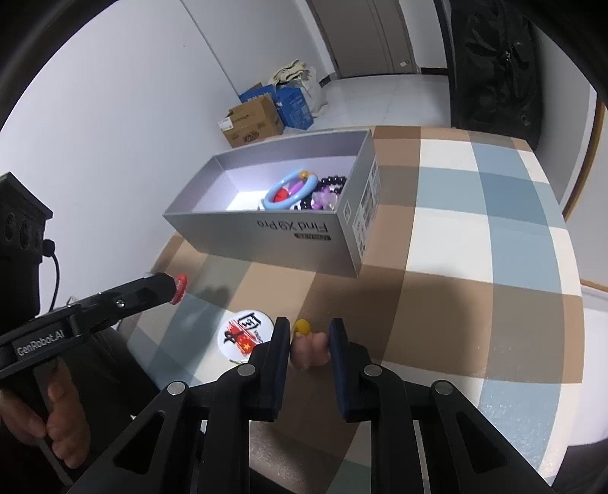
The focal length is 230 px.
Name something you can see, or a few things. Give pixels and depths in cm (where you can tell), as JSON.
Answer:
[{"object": "blue ring", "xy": [290, 190]}, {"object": "checked table", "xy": [475, 247], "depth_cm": 13.7}, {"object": "grey open box", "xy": [266, 236], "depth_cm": 15.4}, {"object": "round white badge", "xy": [245, 333], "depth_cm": 15.2}]

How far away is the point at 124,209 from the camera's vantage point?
0.715 metres

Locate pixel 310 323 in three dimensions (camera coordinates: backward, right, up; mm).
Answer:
(-152, 0, -39)

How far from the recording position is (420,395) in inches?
2.63

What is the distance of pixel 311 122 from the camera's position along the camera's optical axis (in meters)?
1.297

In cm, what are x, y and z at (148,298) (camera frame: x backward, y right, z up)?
(-11.4, -9.6, -2.0)

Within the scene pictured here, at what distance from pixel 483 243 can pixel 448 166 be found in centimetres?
9.9

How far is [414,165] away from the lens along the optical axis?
20.7 cm

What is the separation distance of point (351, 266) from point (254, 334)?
80mm

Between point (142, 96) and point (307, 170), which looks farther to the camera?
point (142, 96)

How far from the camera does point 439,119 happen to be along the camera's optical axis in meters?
0.960

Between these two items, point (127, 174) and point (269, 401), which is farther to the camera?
point (127, 174)

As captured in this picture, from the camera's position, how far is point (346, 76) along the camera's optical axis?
184.4 centimetres

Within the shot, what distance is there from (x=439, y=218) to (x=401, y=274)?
6.0 centimetres

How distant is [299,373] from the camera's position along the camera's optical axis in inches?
5.28

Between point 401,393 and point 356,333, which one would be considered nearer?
point 401,393

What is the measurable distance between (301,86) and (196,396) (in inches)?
61.20

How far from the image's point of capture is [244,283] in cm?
19.1
